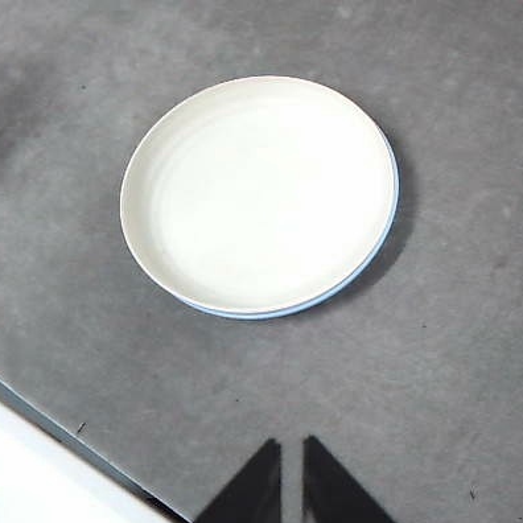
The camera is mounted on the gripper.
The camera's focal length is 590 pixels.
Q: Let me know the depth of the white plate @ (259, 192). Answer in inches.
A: ~18.2 inches.
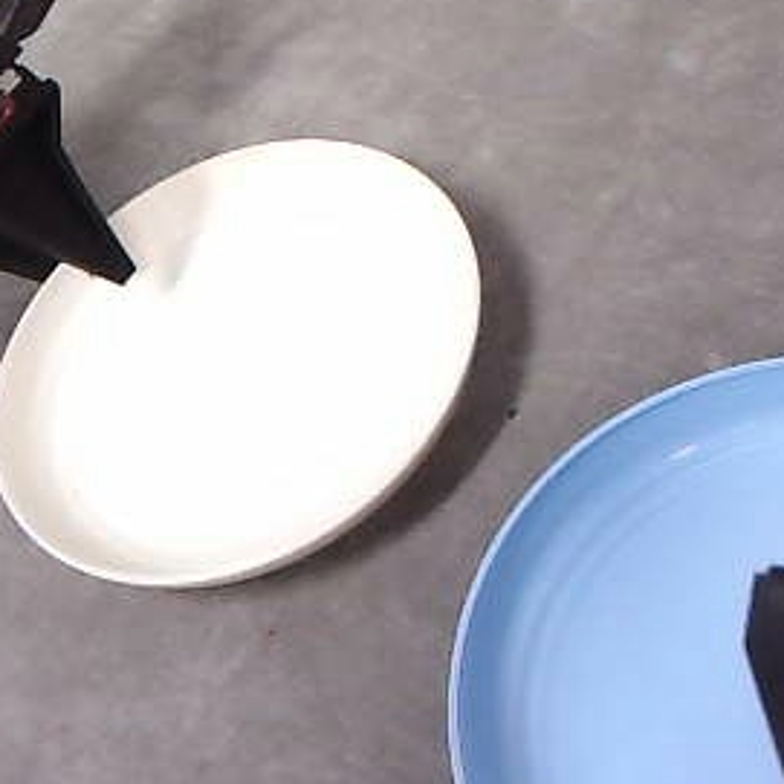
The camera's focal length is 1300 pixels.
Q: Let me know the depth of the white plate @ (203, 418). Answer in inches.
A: ~19.2 inches.
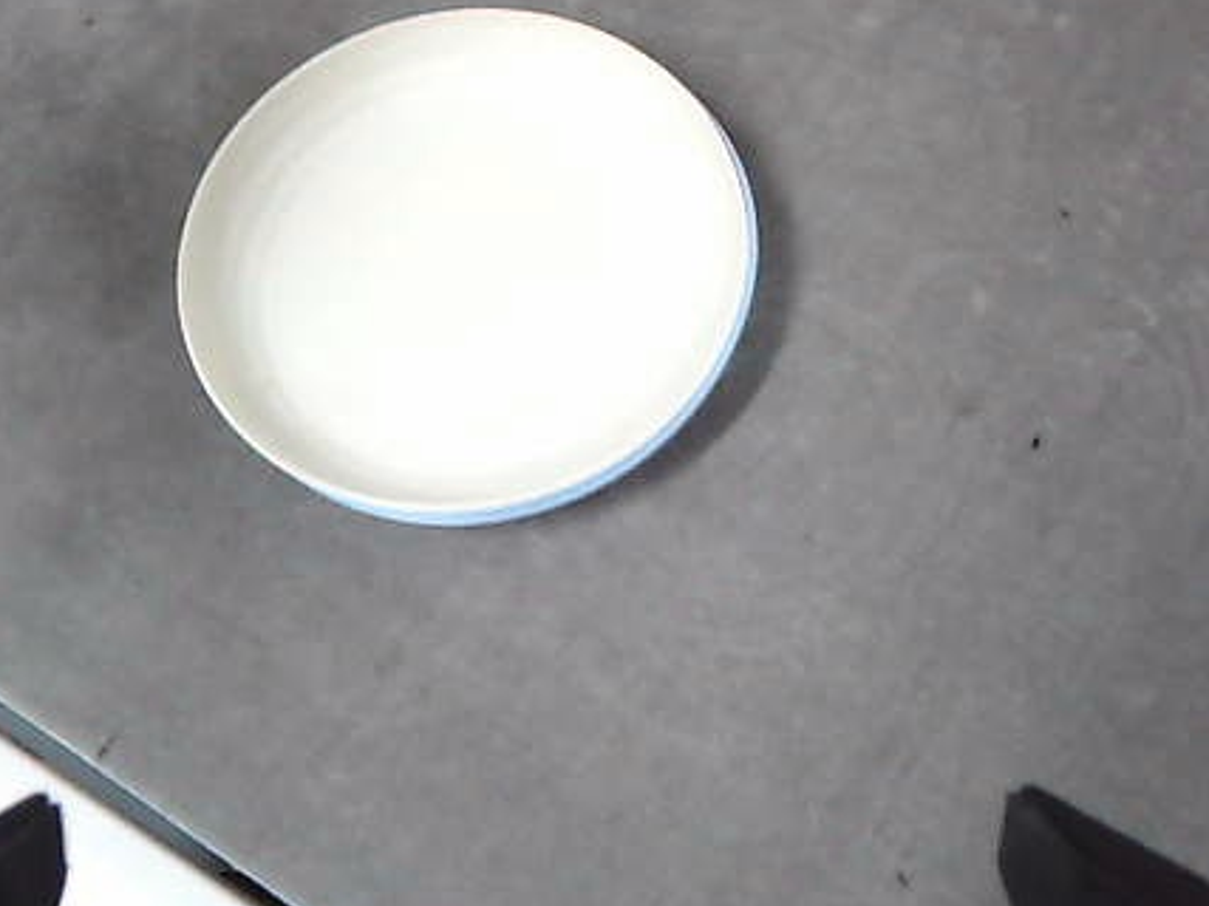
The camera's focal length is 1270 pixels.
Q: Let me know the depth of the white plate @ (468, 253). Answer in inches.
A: ~18.7 inches.
